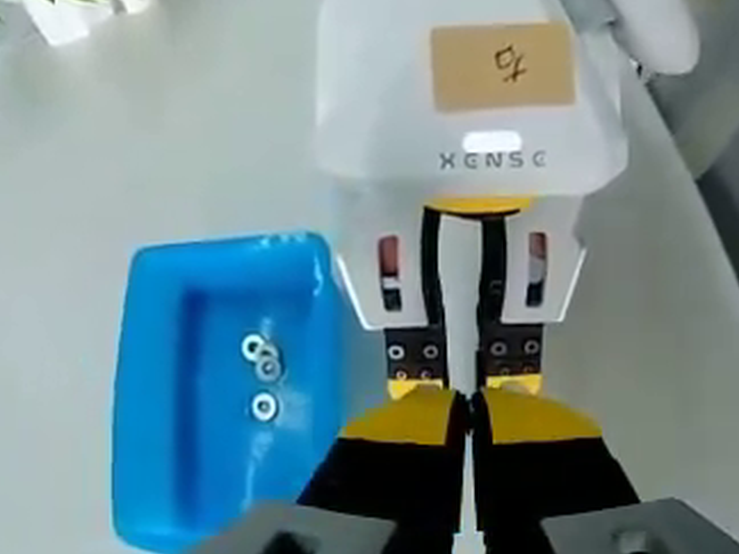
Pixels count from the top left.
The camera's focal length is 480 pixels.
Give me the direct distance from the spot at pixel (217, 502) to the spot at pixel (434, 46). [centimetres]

Roughly 26 cm.

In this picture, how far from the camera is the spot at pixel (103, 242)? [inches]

Roughly 13 in.

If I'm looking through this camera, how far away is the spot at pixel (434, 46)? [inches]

Roughly 3 in.

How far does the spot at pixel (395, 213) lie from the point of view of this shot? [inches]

Roughly 6 in.

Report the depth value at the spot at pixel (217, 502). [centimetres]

Roughly 24 cm.

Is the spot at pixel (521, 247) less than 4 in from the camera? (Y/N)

N.

